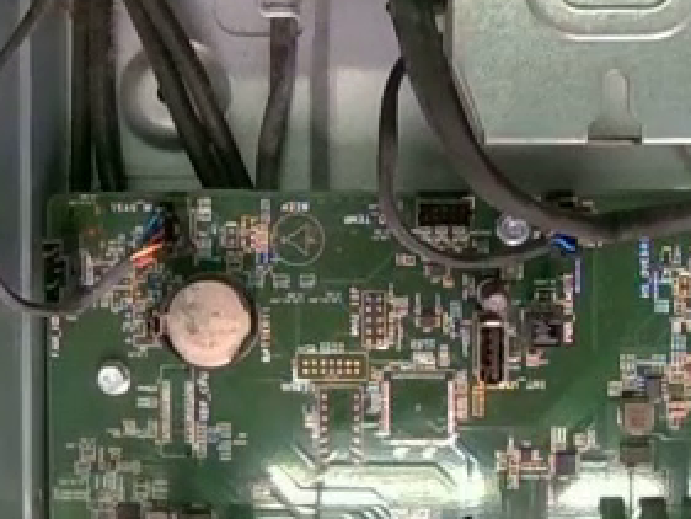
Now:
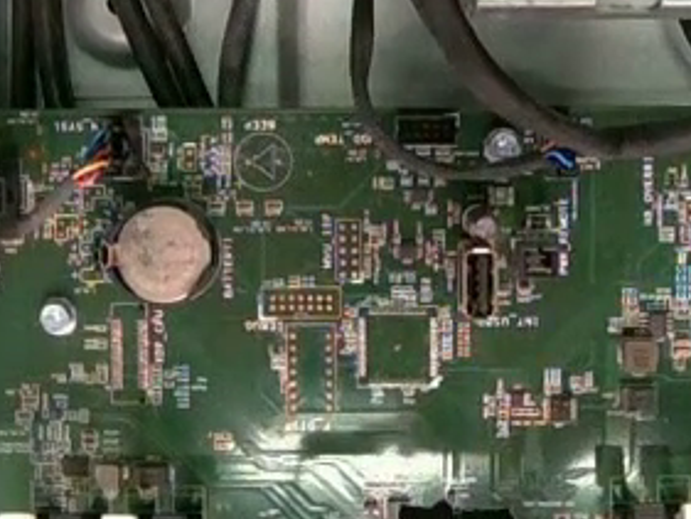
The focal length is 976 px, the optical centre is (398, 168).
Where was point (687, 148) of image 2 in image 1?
[680, 230]
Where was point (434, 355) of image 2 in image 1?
[451, 415]
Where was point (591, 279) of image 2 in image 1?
[593, 346]
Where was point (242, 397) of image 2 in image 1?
[278, 451]
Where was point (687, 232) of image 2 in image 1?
[680, 304]
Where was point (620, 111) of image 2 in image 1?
[620, 196]
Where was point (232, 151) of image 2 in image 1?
[270, 230]
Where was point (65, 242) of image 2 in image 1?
[120, 311]
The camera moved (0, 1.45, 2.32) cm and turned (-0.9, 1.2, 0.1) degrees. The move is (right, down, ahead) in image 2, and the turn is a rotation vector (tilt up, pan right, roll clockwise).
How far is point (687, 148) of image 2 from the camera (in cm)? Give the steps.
Same point in image 1: (680, 230)
Lens distortion: small
Corrected for the turn = (680, 230) rotated by (0.9, -1.2, -0.1) degrees = (658, 214)
Shift in y = 214 − 148 = 66 px
Pixels from centre = 214 − 168 = 46 px
Depth = (focal length × move down − pixels from centre × move ahead) / shift = (976 × 1.45 − 46 × 2.32) / 66 = (1415.2 − 106.72) / 66 = 1308.48 / 66 = 19.8 cm
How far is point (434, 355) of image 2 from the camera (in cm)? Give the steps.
Same point in image 1: (451, 415)
Lens distortion: small
Corrected for the turn = (451, 415) rotated by (0.9, -1.2, -0.1) degrees = (431, 398)
Shift in y = 398 − 355 = 43 px
Pixels from centre = 398 − 168 = 230 px
Depth = (focal length × move down − pixels from centre × move ahead) / shift = (976 × 1.45 − 230 × 2.32) / 43 = (1415.2 − 533.6) / 43 = 881.6 / 43 = 20.5 cm
